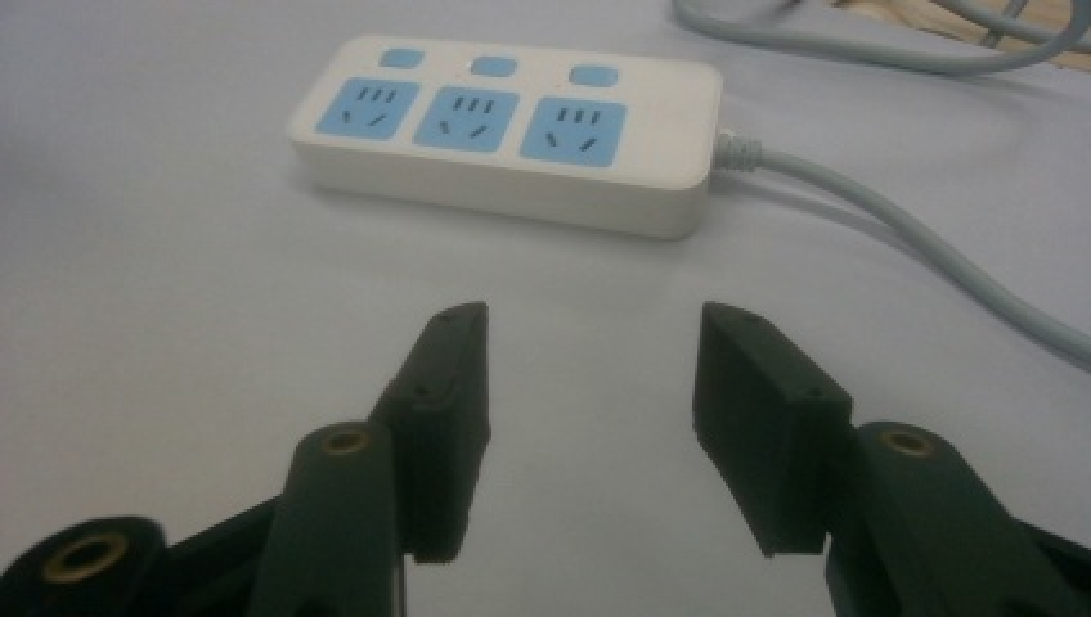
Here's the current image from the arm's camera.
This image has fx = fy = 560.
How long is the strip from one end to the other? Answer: 16.4 cm or so.
